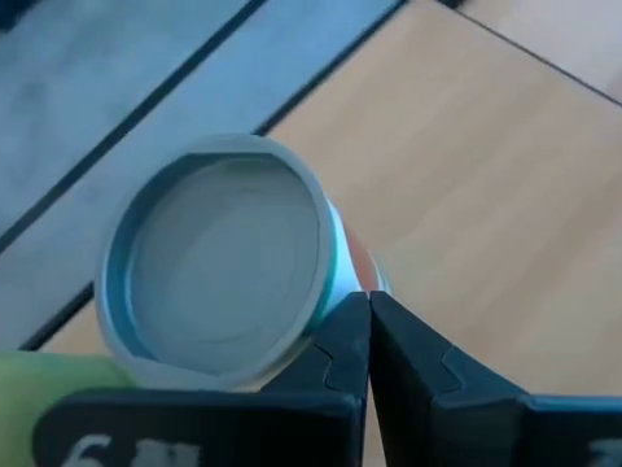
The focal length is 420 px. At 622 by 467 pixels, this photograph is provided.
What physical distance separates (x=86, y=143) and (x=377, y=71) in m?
1.738

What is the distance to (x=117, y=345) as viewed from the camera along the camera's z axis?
106mm

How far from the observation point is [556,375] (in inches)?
5.59

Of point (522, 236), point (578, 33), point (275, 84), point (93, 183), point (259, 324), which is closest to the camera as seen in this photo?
point (259, 324)

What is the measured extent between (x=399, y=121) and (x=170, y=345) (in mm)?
142

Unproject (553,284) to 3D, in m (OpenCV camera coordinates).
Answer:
(0.090, 0.019, 0.151)

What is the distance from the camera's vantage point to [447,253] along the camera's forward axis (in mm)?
168

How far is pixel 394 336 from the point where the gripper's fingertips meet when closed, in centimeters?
3.1

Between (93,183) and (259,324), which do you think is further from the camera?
(93,183)

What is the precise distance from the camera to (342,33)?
1.403m

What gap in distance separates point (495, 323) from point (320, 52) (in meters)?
1.407

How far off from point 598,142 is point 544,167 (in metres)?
0.023

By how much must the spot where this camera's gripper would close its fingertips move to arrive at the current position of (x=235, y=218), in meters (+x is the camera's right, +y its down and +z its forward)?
(-0.034, -0.024, 0.005)

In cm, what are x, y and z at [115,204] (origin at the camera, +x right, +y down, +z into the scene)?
(-68.6, -10.2, 149.7)

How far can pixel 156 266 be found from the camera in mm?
117

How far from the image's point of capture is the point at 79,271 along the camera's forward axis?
1.453 m

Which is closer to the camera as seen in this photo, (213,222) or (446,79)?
(213,222)

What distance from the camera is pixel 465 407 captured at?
0.047m

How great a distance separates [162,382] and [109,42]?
6.895ft

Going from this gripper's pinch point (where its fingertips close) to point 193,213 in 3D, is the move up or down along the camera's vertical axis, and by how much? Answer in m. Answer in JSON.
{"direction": "up", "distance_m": 0.026}

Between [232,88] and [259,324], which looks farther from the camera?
[232,88]

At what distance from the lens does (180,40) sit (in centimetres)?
167.2

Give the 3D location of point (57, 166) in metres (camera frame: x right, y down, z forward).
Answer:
(-0.996, -0.262, 1.677)

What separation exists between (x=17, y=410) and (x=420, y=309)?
0.144 meters

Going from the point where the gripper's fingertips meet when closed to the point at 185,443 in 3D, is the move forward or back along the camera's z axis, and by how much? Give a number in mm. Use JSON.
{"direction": "back", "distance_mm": 73}

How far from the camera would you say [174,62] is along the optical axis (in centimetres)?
164.0

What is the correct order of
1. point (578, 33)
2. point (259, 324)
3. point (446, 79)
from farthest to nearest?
point (578, 33), point (446, 79), point (259, 324)
